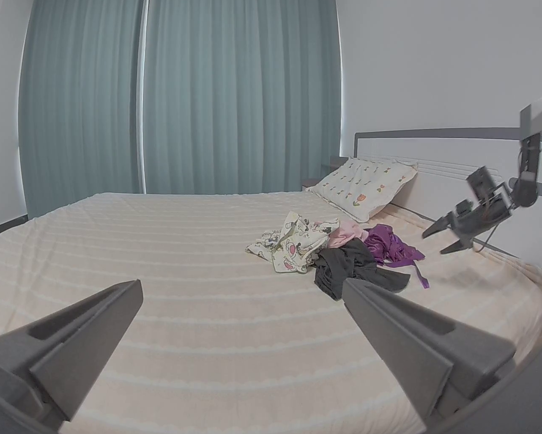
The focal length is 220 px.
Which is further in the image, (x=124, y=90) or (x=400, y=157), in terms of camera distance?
(x=124, y=90)

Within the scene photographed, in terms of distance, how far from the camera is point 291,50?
5.161 feet

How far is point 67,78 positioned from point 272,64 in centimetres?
198.6

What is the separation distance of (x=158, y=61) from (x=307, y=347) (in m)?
2.113

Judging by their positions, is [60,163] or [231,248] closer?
[231,248]

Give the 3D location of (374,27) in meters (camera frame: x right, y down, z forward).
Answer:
(0.779, -1.258, 1.112)

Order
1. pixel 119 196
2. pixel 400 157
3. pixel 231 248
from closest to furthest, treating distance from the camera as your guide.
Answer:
pixel 231 248 < pixel 400 157 < pixel 119 196

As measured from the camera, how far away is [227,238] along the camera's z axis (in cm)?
85.1

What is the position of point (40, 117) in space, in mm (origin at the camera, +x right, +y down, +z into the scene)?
(-2299, -897, 1306)

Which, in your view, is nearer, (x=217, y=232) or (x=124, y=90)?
(x=217, y=232)

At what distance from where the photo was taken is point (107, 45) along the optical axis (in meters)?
1.238

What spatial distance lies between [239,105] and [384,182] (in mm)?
1274

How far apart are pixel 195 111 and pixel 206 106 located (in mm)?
109

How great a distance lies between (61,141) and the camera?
1449 millimetres

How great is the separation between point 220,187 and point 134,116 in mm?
998

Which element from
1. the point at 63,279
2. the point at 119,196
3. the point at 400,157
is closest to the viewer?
the point at 63,279

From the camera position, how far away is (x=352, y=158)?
1.604 metres

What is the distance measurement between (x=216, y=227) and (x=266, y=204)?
448mm

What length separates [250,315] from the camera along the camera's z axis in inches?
18.93

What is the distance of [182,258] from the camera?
68.4 centimetres

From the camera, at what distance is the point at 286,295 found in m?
0.549

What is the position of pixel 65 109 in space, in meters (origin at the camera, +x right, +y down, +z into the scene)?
(-1.940, -0.946, 1.353)

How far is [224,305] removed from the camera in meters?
0.502
